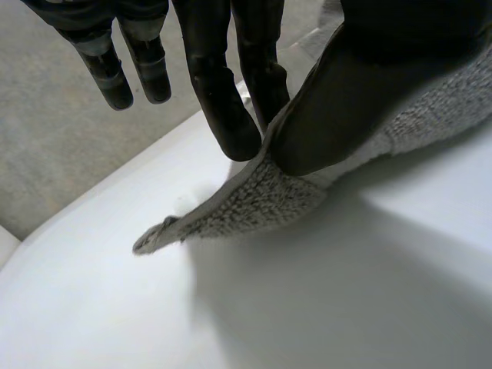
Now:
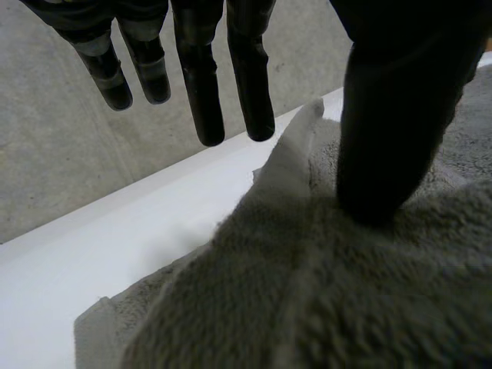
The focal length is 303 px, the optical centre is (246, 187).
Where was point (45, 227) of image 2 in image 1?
[192, 119]
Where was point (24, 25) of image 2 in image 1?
out of view
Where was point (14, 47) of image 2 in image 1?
out of view
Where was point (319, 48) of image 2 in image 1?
out of view
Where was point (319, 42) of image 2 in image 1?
out of view
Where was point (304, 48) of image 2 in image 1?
out of view
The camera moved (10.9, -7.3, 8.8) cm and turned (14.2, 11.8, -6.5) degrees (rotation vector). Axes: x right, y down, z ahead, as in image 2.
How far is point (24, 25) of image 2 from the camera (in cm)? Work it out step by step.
In image 1: out of view, so can't triangulate
Depth by eye ≈ 47.7 cm
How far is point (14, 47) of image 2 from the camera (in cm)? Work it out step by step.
In image 1: out of view, so can't triangulate
Depth by eye ≈ 47.4 cm
